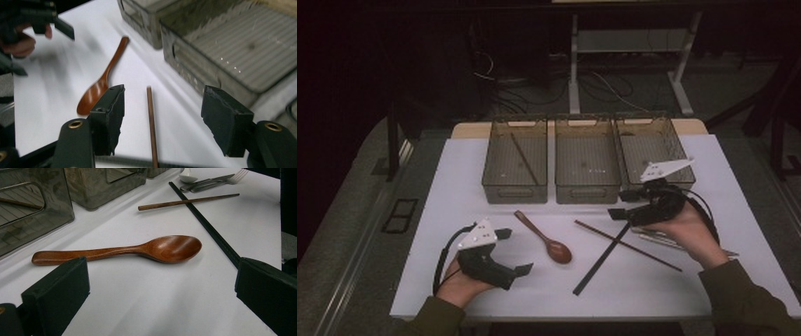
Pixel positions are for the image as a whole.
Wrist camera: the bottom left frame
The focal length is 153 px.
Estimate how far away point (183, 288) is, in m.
0.16
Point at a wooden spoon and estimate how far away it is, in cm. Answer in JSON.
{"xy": [126, 250], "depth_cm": 17.0}
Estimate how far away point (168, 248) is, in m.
0.18
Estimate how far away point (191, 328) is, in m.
0.14
